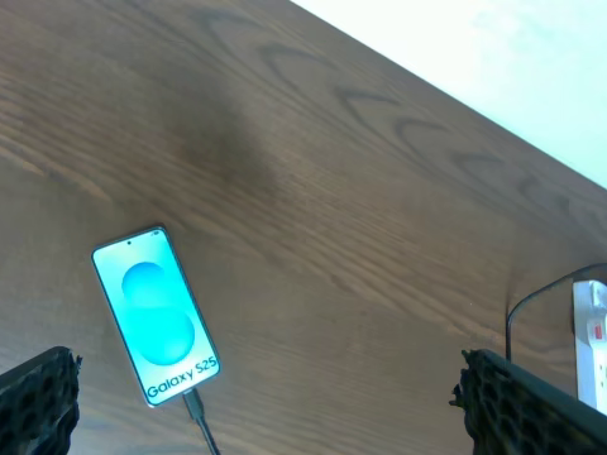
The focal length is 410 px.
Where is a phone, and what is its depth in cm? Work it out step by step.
Position in the image: (148, 295)
Opposite edges: (127, 237), (186, 389)
Span in pixels = sqrt((186 - 127)^2 + (389 - 237)^2) = 163 px
Actual span: about 14.4 cm
Depth = focal length * actual span / span in pixels = 410 * 14.4 / 163 = 36.2 cm
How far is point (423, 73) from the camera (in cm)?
59.8
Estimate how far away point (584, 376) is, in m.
0.559
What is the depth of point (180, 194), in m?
0.411
